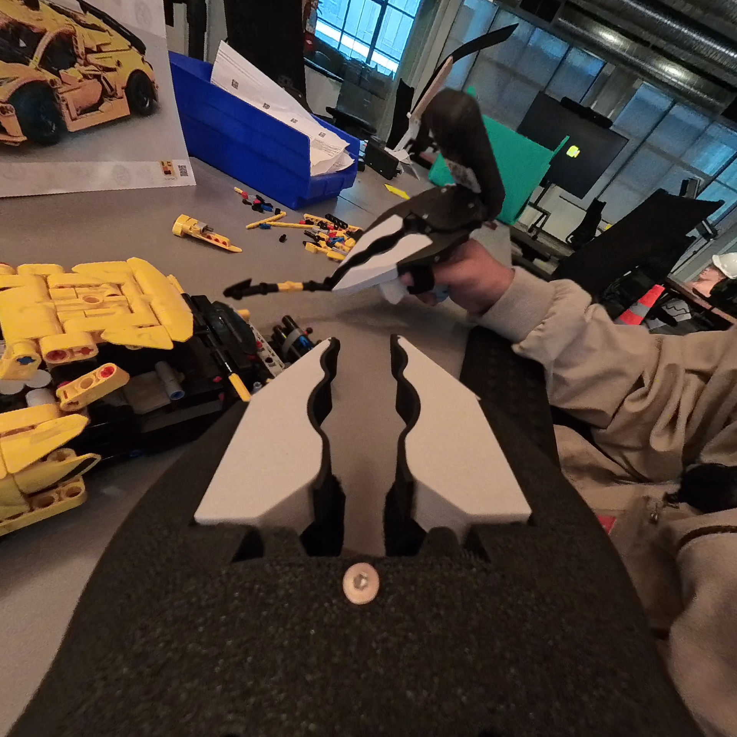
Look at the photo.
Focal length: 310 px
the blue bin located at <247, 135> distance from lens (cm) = 44
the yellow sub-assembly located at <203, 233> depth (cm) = 32
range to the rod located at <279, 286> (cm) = 27
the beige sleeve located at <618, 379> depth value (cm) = 35
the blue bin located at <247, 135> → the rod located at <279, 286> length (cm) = 32
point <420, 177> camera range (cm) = 128
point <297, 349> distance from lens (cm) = 24
